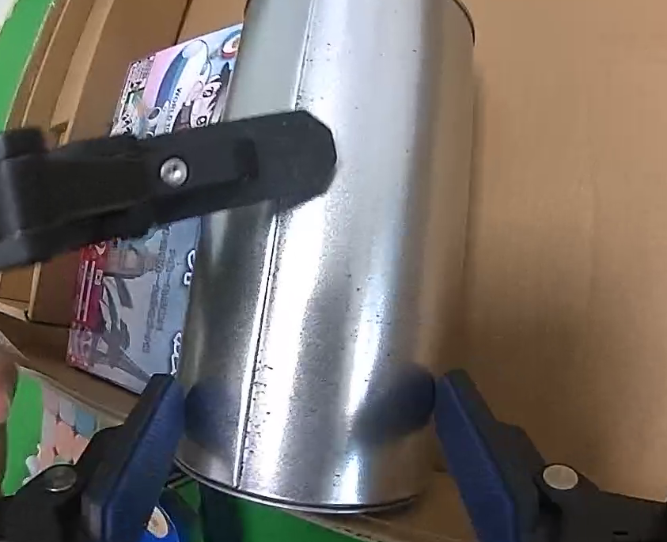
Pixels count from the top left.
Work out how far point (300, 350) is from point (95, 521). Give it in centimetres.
6.2 cm
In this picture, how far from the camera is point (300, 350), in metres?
0.115 m
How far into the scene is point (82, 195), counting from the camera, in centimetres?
7.8 cm
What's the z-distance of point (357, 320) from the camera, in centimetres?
11.7 cm
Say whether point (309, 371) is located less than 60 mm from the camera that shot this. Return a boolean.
false
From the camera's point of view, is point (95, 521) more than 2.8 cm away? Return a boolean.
true
